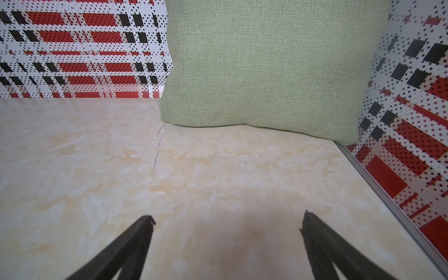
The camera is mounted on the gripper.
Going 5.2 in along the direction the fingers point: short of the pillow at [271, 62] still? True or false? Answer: True
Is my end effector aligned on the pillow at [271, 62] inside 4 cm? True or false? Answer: False
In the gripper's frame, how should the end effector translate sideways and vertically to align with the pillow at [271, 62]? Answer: Right by 2.8 in; up by 3.0 in
